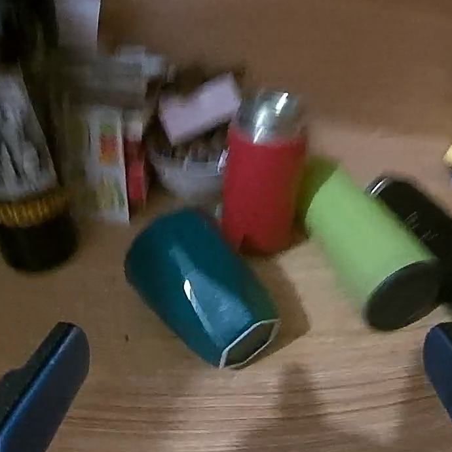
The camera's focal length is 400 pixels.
- Let me know the length of the faceted teal cup.
- I'd put the faceted teal cup at 10.4 cm.
- quick check: the upright red flask or the faceted teal cup closer to cam?
- The faceted teal cup is closer to the camera.
- What's the minimum gripper opening that fits around the upright red flask?
- I'd estimate 6.0 cm.
- Could a parallel gripper set to 10 cm close around the faceted teal cup? Answer yes or no.
- Yes
- How much does the upright red flask measure along its longest side?
- I'd guess 13.4 cm.
